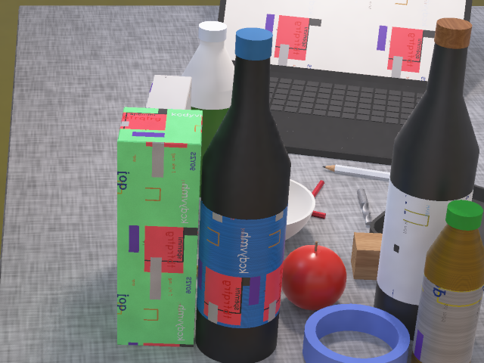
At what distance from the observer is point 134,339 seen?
103.8cm

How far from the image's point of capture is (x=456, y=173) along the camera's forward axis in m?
0.992

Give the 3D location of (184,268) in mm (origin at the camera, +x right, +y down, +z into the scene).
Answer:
(-50, 77, 1004)

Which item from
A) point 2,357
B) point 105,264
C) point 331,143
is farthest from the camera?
point 331,143

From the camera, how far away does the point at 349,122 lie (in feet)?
4.842

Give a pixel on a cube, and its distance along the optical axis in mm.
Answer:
(366, 255), 1149 mm

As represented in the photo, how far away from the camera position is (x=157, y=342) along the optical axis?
1.041 m

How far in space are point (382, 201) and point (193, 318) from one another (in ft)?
1.202

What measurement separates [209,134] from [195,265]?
0.858 feet

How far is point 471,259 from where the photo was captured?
963mm

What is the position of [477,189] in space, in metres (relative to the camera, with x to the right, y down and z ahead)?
(0.272, 0.009, 1.317)

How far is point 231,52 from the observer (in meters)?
1.627

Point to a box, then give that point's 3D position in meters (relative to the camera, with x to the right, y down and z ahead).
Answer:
(157, 225), at (-0.073, 0.038, 0.983)

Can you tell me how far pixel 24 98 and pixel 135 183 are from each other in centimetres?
60.2

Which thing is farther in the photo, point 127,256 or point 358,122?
point 358,122

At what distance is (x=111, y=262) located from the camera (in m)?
1.168

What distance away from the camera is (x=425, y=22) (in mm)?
1599

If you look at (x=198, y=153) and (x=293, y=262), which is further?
(x=293, y=262)

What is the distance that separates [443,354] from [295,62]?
701 mm
